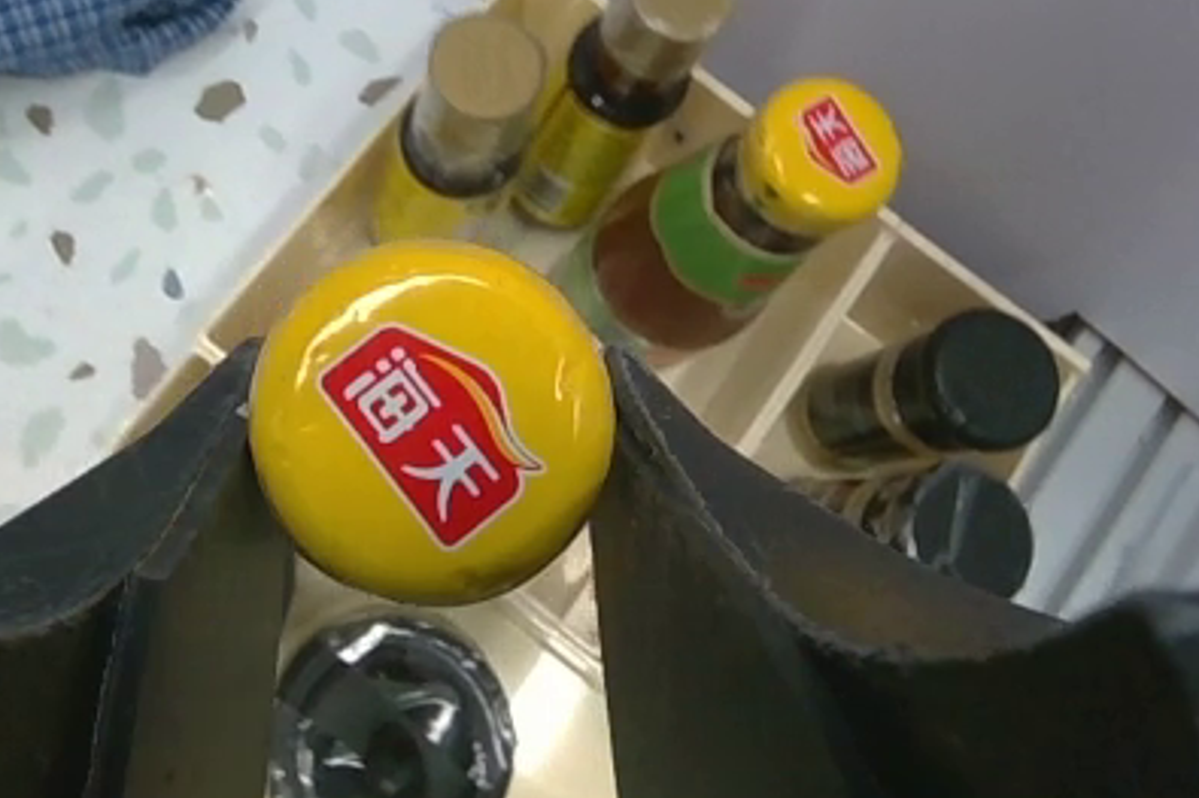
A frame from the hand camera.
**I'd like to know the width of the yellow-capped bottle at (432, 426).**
35mm.

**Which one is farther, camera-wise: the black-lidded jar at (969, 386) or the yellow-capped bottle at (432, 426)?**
The black-lidded jar.

